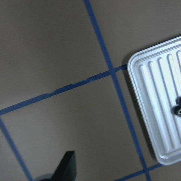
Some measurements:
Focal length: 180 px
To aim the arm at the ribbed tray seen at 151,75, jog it 2.4 inches to the right and 2.7 inches up.
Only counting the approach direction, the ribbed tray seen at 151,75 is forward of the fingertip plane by 7.8 inches.
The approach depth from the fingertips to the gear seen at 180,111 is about 8.3 inches.
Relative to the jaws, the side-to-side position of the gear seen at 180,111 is 4.9 inches to the right.
